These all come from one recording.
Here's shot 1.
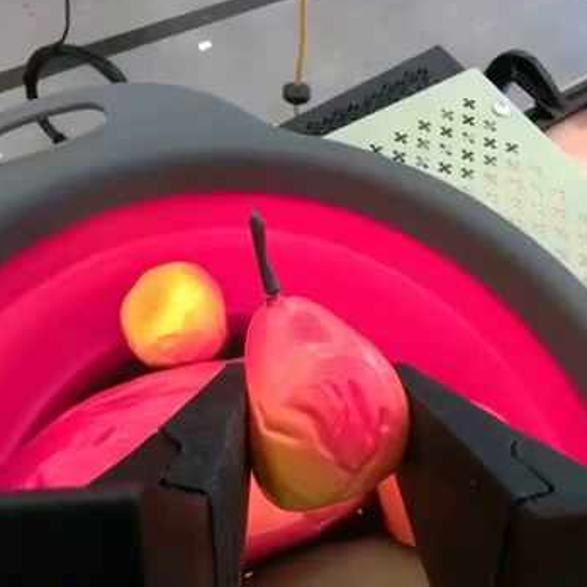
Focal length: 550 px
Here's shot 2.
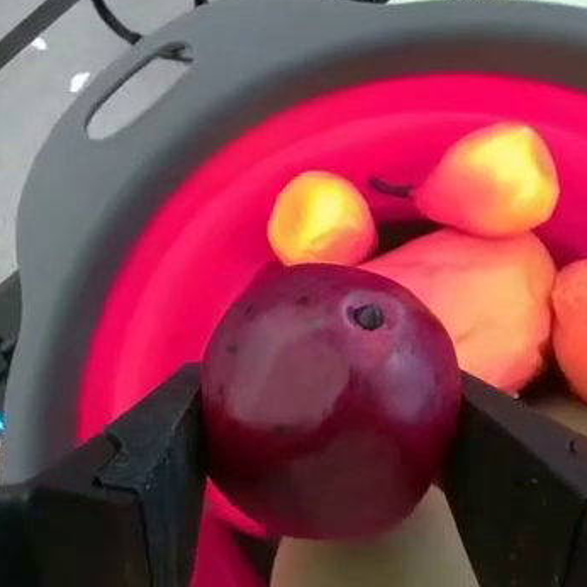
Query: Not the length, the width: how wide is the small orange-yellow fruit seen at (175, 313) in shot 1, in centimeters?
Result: 2.8 centimetres
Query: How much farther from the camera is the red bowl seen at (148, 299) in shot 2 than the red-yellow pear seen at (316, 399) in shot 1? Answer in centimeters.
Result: 5.7 centimetres
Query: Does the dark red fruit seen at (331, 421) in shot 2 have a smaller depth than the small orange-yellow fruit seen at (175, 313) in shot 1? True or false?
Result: True
